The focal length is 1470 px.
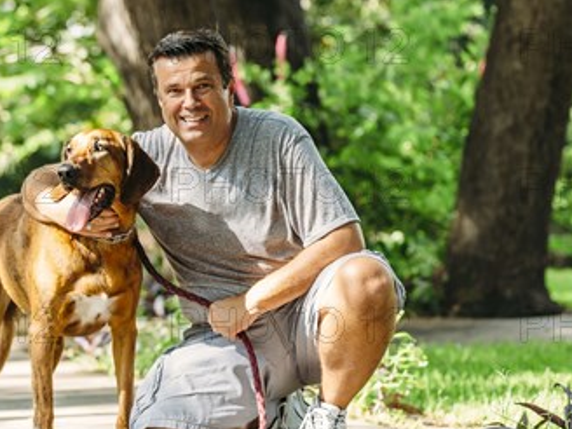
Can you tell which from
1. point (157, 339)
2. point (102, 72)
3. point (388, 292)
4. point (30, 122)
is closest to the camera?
point (388, 292)

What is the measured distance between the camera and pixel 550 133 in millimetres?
10989

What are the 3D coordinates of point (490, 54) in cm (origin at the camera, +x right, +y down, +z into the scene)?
(155, -121, 1112)

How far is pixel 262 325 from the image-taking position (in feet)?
18.6

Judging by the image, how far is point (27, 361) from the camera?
10329mm

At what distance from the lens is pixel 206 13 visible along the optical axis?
9.64 metres

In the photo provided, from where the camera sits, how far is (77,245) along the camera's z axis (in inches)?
214

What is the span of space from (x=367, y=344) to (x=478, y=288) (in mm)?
6068

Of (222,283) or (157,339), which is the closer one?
(222,283)

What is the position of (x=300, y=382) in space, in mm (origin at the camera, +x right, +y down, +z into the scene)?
(57, 652, 5701)

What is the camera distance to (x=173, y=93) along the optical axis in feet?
18.0

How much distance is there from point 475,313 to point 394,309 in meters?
6.02

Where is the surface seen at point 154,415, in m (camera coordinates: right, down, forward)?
(-0.48, 0.74, 5.43)

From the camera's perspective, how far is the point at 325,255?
536 centimetres

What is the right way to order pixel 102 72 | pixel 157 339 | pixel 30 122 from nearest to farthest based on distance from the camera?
1. pixel 157 339
2. pixel 102 72
3. pixel 30 122

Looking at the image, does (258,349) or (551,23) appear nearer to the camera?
(258,349)

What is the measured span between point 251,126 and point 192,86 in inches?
13.0

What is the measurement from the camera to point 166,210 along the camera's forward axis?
5671mm

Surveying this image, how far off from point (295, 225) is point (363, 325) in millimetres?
526

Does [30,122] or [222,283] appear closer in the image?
[222,283]

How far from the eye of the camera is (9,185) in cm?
2046

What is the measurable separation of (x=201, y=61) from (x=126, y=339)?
3.59ft

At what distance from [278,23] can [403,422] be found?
232 inches
